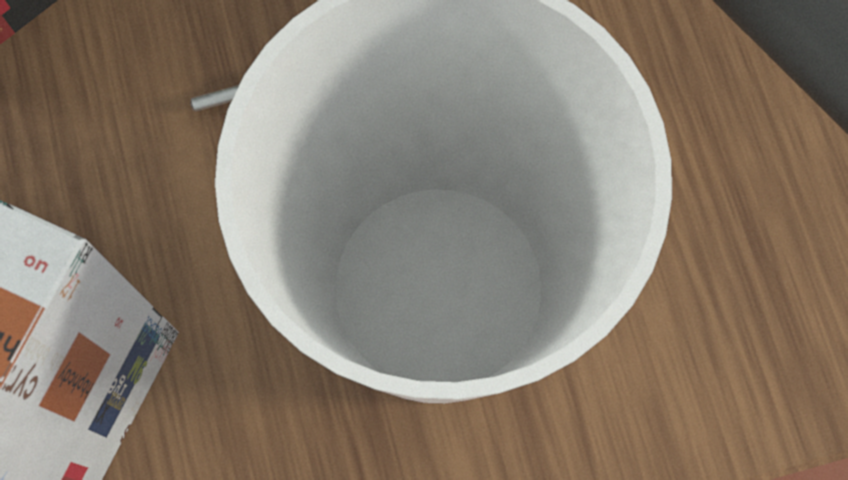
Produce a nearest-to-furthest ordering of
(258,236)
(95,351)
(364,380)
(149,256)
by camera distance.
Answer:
1. (364,380)
2. (258,236)
3. (95,351)
4. (149,256)

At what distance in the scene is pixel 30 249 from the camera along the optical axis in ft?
0.767

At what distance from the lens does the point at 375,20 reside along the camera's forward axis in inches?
9.90

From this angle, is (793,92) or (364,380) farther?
(793,92)

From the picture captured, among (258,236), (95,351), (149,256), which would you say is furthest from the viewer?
(149,256)

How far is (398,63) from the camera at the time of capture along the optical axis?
0.884ft

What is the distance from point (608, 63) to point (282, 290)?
8.0 cm

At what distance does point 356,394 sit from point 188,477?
0.048 m

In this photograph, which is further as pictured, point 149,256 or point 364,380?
point 149,256

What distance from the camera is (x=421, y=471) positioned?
1.035 ft

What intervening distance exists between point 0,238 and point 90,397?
5.7 cm

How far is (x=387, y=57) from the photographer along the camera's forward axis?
0.872 feet

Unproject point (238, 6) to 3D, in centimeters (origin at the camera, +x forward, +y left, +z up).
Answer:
(35.1, 5.4, 6.7)

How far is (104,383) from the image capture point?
0.929ft

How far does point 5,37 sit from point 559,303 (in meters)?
0.176

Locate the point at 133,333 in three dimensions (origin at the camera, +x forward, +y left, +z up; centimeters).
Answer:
(28.8, 6.9, -2.2)

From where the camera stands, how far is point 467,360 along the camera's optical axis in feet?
1.047

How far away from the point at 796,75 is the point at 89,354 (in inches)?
6.75

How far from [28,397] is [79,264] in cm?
2.9

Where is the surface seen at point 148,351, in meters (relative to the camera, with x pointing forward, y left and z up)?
(0.306, 0.069, -0.028)

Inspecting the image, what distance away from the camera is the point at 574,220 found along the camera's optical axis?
0.289 meters

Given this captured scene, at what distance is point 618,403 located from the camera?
0.320 meters
